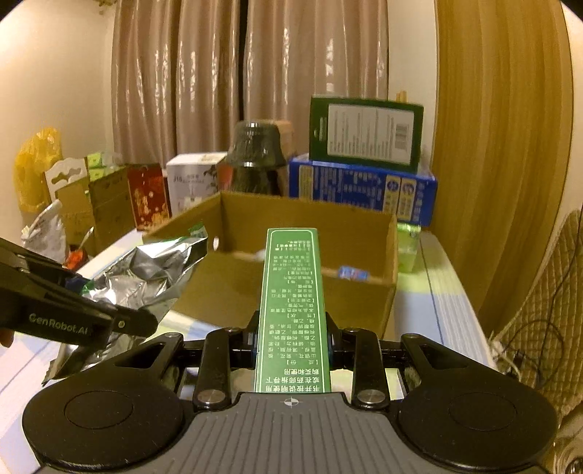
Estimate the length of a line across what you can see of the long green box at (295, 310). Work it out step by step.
Real size ~ 2.6 cm
Opposite edges: (259, 310), (324, 310)
Size in pixels = 324 - 259 = 65 px
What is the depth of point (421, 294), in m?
0.441
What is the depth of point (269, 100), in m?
1.370
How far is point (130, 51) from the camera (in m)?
1.257
